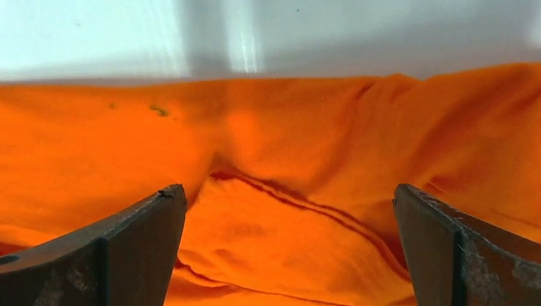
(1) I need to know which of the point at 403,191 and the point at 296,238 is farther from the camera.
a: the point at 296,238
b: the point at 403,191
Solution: a
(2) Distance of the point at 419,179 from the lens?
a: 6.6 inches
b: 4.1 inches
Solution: a
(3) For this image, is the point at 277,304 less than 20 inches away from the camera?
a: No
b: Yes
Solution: b
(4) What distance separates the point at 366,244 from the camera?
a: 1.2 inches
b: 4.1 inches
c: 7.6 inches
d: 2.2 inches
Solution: c
